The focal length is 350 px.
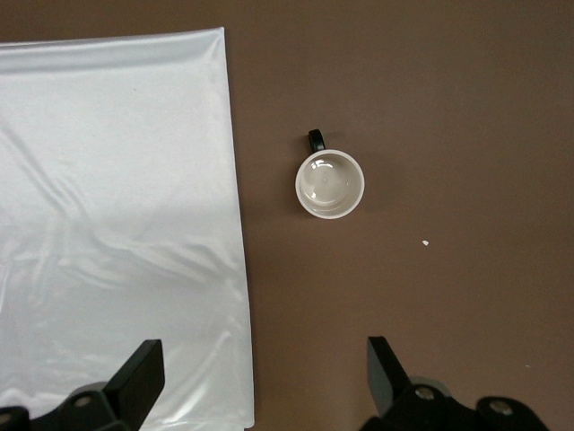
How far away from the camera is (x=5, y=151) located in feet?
1.833

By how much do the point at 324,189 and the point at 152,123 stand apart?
11.50 inches

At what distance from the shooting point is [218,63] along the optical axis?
0.533 metres

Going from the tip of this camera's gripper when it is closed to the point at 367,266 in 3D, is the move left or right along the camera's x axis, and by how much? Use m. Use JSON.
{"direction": "right", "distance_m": 0.143}

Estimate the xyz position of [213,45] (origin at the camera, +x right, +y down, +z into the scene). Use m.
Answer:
(-0.117, -0.263, 0.529)

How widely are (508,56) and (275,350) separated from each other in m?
0.608

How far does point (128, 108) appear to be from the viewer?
54.6cm

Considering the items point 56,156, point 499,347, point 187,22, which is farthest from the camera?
point 499,347

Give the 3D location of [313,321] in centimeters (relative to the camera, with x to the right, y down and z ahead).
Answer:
(4.2, 18.1, 60.4)

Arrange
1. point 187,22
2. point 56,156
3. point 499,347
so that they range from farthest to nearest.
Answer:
point 499,347 > point 56,156 > point 187,22

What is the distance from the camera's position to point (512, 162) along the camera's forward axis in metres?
0.551

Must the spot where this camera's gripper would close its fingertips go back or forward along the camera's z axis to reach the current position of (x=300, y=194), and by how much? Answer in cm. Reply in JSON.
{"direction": "forward", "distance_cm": 35.7}

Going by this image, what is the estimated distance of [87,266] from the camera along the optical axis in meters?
0.591

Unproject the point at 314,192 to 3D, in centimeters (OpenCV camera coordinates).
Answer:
(4.0, -3.9, 55.8)

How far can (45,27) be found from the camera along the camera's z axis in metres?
0.530

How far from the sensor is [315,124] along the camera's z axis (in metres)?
0.549

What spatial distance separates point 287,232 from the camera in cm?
57.9

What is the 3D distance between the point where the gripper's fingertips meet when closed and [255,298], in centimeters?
44.6

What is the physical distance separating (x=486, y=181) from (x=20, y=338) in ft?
2.783

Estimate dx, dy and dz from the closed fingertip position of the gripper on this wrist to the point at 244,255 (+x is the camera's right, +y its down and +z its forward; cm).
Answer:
(-6.5, 0.5, 42.2)

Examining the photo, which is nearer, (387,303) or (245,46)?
(245,46)

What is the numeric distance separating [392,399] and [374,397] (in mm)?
27

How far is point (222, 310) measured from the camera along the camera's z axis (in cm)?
60.2

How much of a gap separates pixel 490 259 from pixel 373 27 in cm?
41.8

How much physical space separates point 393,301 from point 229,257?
0.290m

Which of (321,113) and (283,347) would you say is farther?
(283,347)
